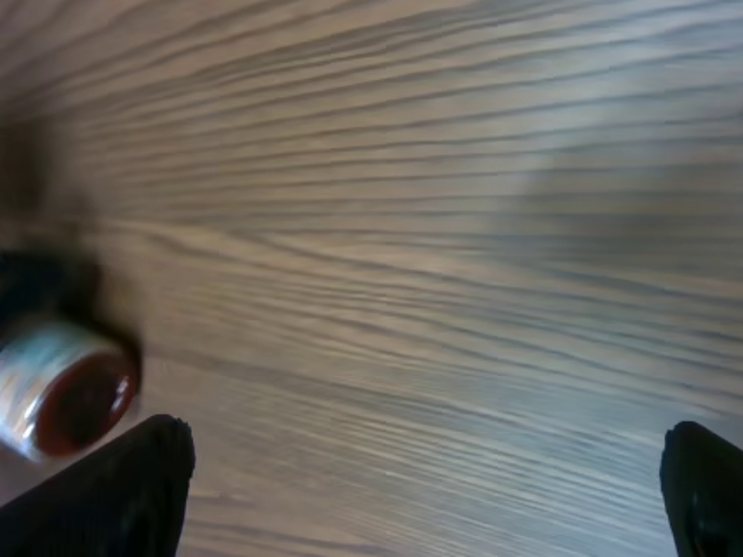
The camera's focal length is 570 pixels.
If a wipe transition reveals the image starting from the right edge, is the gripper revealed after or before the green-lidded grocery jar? Before
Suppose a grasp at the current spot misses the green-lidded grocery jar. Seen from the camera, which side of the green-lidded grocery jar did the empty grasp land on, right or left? Right
